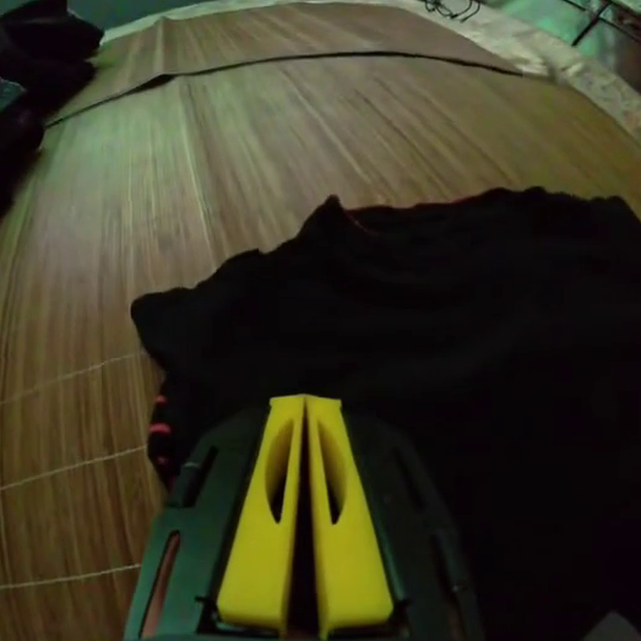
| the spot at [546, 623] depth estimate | 11.2cm |
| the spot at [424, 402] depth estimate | 17.5cm |
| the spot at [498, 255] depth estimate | 24.6cm |
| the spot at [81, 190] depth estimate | 29.3cm |
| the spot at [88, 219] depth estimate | 26.8cm |
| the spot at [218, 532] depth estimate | 6.4cm |
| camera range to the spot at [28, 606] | 10.5cm |
